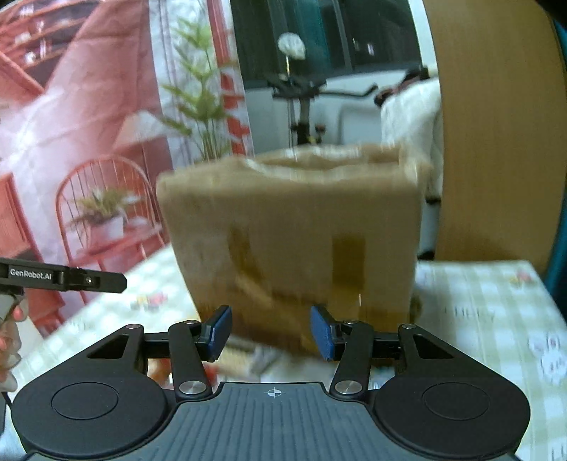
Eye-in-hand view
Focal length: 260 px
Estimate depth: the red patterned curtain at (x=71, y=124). roughly 68.2 centimetres
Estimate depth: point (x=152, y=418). roughly 4.3 centimetres
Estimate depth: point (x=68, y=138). roughly 69.3 centimetres
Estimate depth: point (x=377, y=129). roughly 119.3 centimetres
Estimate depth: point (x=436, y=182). roughly 67.1 centimetres
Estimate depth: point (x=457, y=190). roughly 49.4 centimetres
